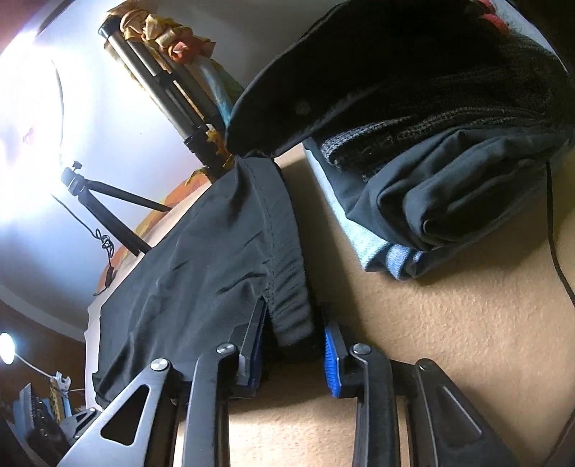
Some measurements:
How far off is the surface at column 369, row 294 from whoever took this picture? (in metres)

approximately 0.113 m

Tell me the distance between the camera and the surface at column 397, row 235. (in metres)

approximately 0.081 m

Range to the surface at column 293, row 311? (in metres)

approximately 0.105 m

how far the surface at column 397, row 235 from the surface at column 293, row 311
(in metres)

approximately 0.059 m

Which one is farther, camera-wise: the surface at column 340, row 340 or the surface at column 321, row 305?

the surface at column 321, row 305

depth from camera for the surface at column 397, row 182
(in metres)

approximately 0.073 m

